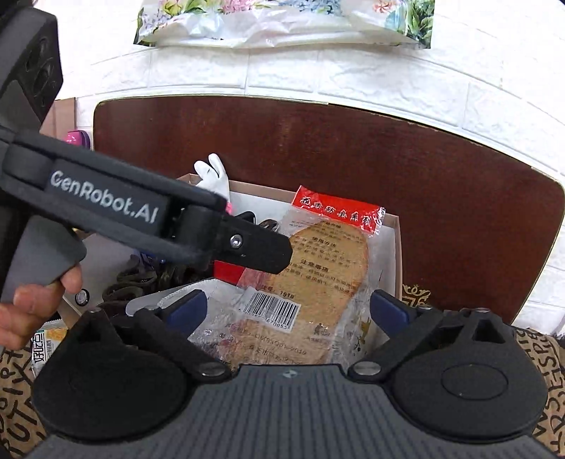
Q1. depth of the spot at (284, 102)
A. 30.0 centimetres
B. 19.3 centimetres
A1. A. 30.0 centimetres

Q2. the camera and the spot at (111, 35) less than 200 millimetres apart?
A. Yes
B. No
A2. B. No

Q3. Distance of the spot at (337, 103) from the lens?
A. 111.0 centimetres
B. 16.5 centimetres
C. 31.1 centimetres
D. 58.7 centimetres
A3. C. 31.1 centimetres

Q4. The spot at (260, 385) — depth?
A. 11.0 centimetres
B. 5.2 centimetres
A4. B. 5.2 centimetres

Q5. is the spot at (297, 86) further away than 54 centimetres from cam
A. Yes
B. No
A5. B. No

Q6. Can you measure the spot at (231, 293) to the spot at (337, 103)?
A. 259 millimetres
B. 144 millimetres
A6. A. 259 millimetres

